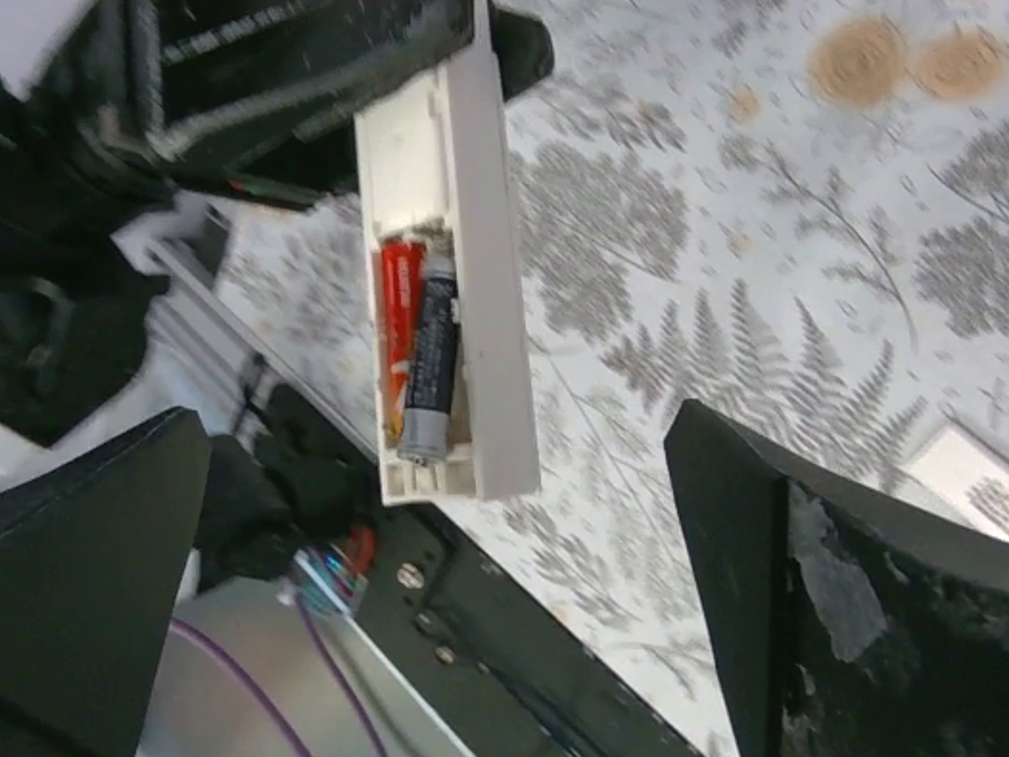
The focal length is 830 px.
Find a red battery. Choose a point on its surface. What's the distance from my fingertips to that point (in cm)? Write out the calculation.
Where the fingertips would meet: at (436, 424), depth: about 14.9 cm
Red battery: at (401, 253), depth: about 18.1 cm
Ahead = object depth - fingertip depth = 18.1 - 14.9 = 3.2 cm
Right of the fingertips: about -0.8 cm
Down from the fingertips: about -3.3 cm
Straight-line distance = sqrt(ahead^2 + right^2 + down^2) = sqrt(3.2^2 + (-0.8)^2 + (-3.3)^2) = 4.7 cm
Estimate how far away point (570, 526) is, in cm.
47.8
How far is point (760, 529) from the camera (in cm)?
10.8
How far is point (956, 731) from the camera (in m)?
0.067
